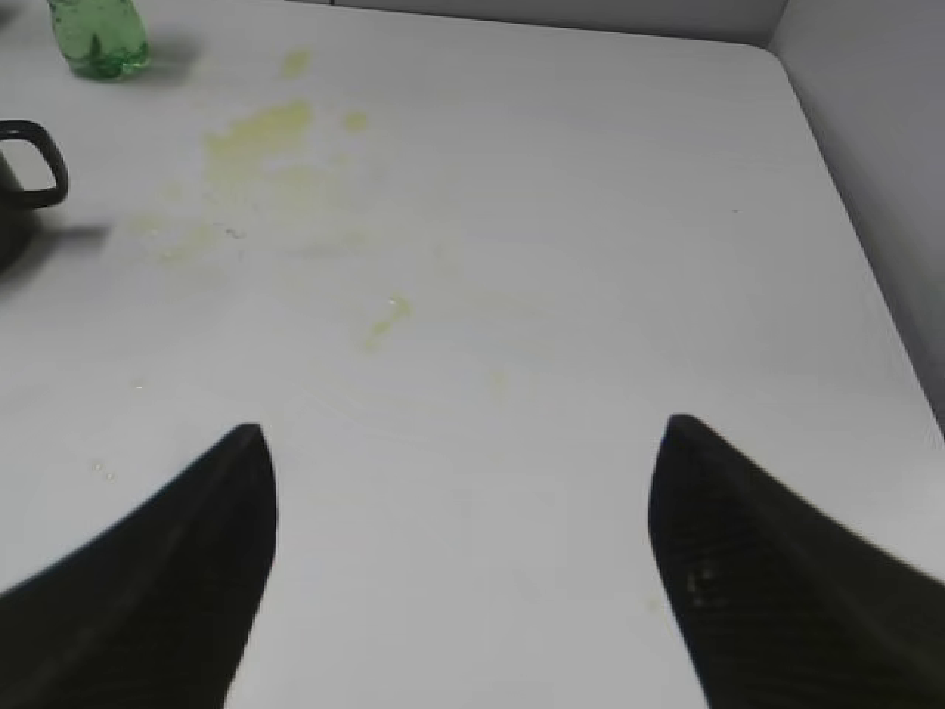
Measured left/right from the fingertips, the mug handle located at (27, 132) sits 22.5 cm to the left.
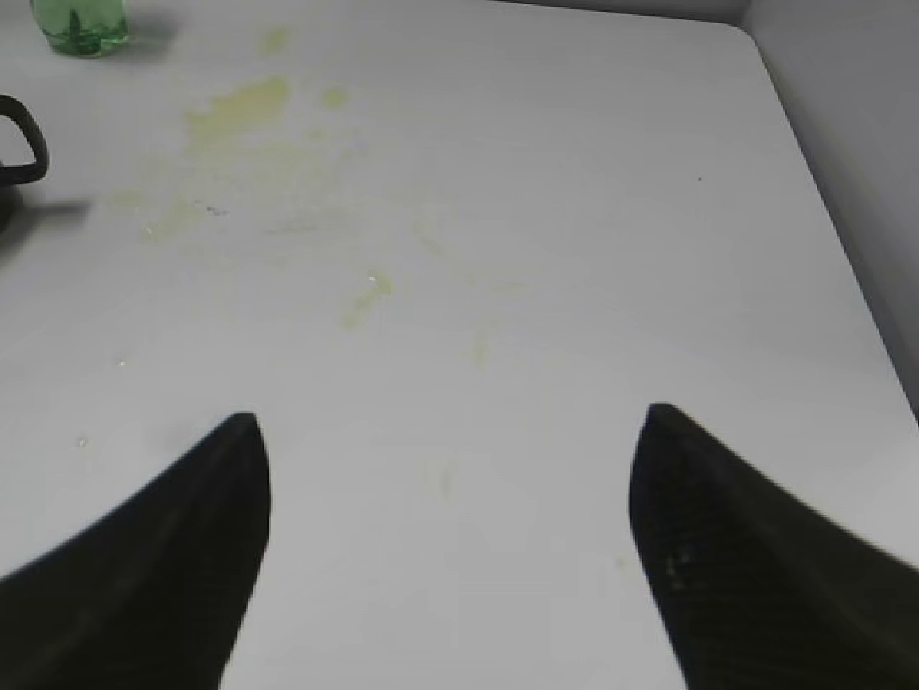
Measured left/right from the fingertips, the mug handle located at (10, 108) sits 23.0 cm to the left.
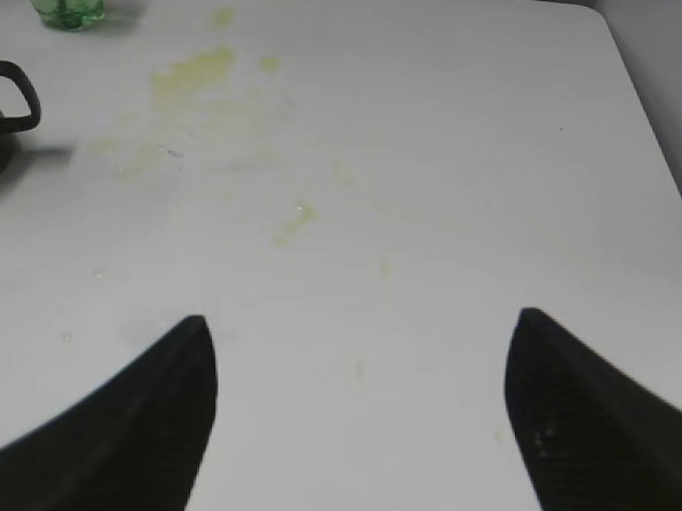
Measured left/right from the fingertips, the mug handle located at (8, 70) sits 23.0 cm to the left.
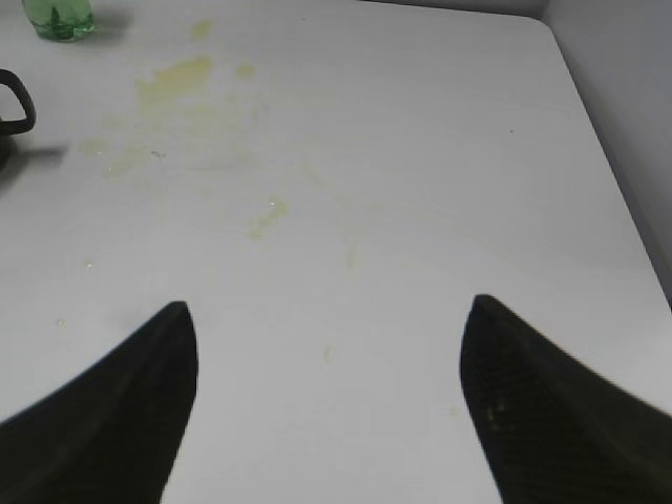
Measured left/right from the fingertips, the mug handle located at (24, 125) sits 23.0 cm to the left.
